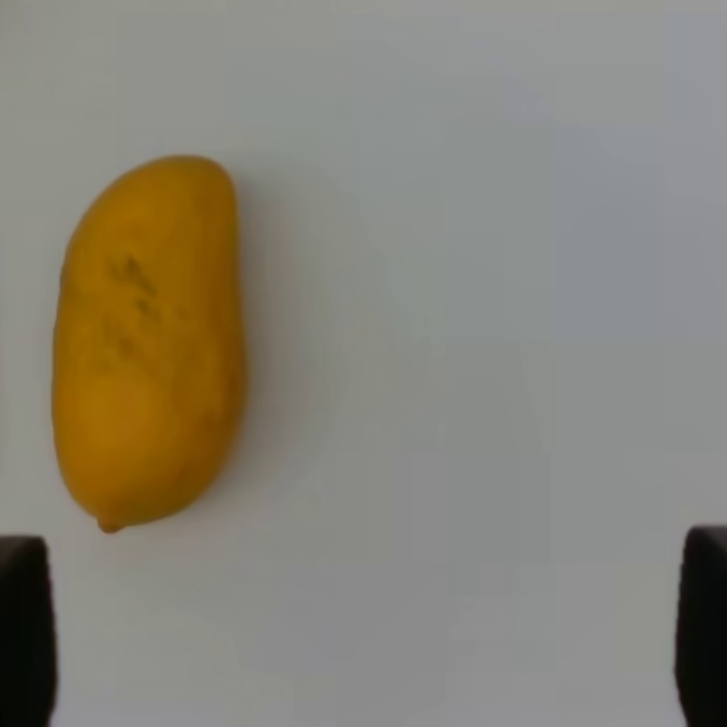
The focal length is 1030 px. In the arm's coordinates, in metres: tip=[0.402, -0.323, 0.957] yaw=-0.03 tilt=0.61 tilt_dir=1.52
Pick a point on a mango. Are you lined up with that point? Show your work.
Mango: at (151, 376)
Going straight down, the gripper lands at: (337, 564)
Offset right in the picture ≈ -0.056 m
Offset up in the picture ≈ 0.056 m
Picture right, in the arm's axes = (cos(yaw), sin(yaw)) = (cos(-0.03), sin(-0.03)) = (1.000, -0.030)
Picture up, in the arm's axes = (-sin(yaw), cos(yaw)) = (0.030, 1.000)
Move = offset right · picture right + offset up · picture up = -0.056 · (1.000, -0.030) + 0.056 · (0.030, 1.000) = (-0.054, 0.058) m
Goal = tip + move = (0.402, -0.323) + (-0.054, 0.058) = (0.348, -0.265) m
Distance to move = √((-0.054)² + 0.058²) = 0.079 m
Lined up (within 0.02 m)? 0.079 ≥ 0.02, so no
